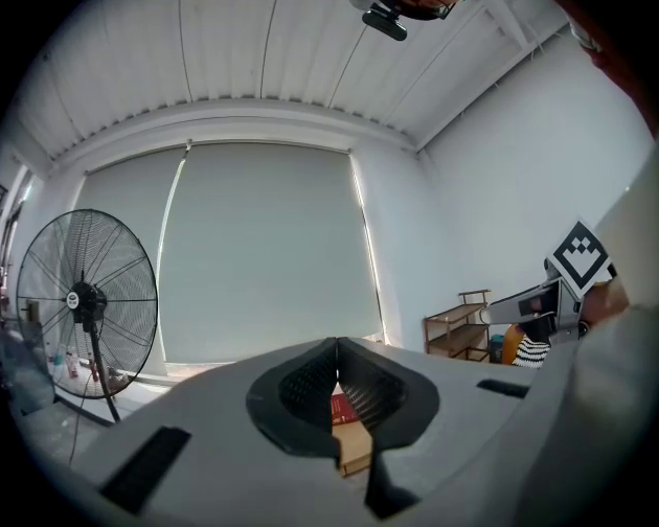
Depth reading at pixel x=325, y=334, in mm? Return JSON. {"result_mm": 1119}
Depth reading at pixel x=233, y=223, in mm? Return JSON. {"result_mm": 1055}
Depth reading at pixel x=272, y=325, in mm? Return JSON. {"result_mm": 1011}
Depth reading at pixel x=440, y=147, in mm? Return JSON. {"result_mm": 1470}
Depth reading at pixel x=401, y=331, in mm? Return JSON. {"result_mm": 1115}
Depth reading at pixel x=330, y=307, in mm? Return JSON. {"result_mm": 1170}
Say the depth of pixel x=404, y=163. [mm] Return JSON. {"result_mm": 1604}
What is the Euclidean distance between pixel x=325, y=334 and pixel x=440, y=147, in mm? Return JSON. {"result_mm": 2467}
